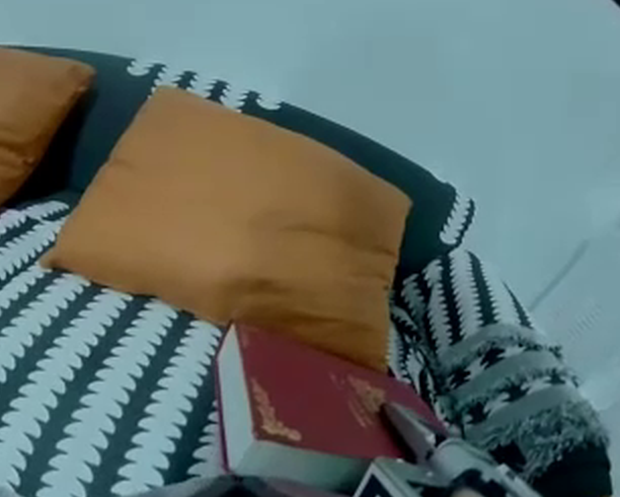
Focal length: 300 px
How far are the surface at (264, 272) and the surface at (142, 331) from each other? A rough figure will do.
0.16 meters
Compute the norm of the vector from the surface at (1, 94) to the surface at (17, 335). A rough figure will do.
0.41 meters
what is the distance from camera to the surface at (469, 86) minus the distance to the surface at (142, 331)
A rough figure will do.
0.31 meters
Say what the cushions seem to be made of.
The cushions seem to be made of a soft woven fabric.
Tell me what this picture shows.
The picture shows a gripper at a thick red book on a patterned sofa with orange-brown cushions.
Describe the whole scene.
A sofa draped in a dark and white patterned cover stands against a pale, bluish wall, with two orange-brown cushions on it. A thick red book with gold decoration lies in front of the larger cushion, and a metallic gripper reaches in over it from the bottom right. A fringed, patterned textile hangs at the right end of the sofa.
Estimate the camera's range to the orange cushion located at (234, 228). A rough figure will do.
0.38 meters
